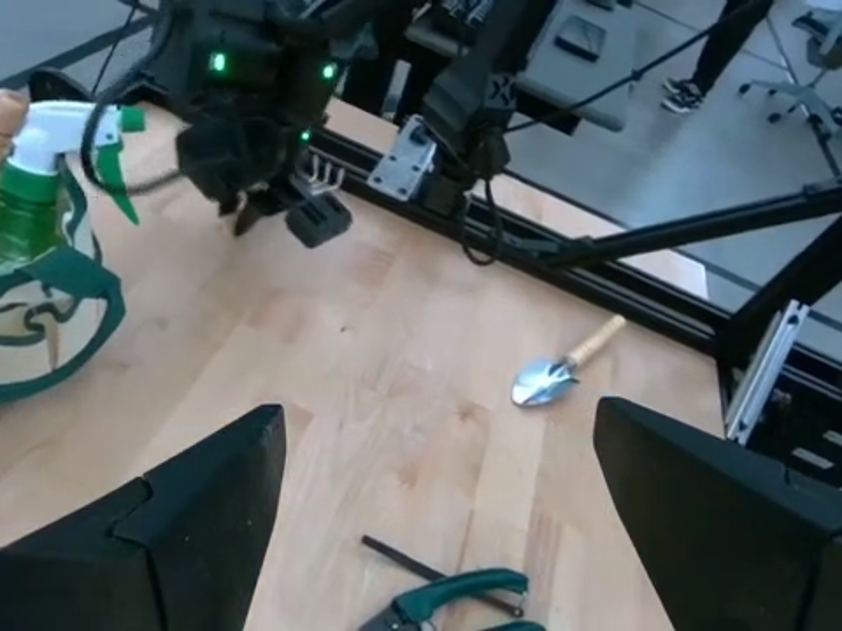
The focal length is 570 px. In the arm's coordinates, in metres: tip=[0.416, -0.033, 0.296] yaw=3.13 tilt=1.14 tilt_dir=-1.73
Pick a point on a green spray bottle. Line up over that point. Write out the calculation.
Green spray bottle: pixel (30, 197)
Spot straight below the gripper: below the image
Offset right in the image ≈ -0.172 m
Offset up in the image ≈ 0.207 m
Image right, in the arm's axes = (cos(yaw), sin(yaw)) = (cos(3.13), sin(3.13)) = (-1.000, 0.012)
Image up, in the arm's axes = (-sin(yaw), cos(yaw)) = (-0.012, -1.000)
Move = offset right × image right + offset up × image up = -0.172 × (-1.000, 0.012) + 0.207 × (-0.012, -1.000) = (0.170, -0.209) m
New position = tip + move = (0.416, -0.033) + (0.170, -0.209) = (0.586, -0.242) m
Length of the move = √(0.170² + (-0.209)²) = 0.269 m
Lined up already (within 0.02 m)? 0.269 ≥ 0.02, so no
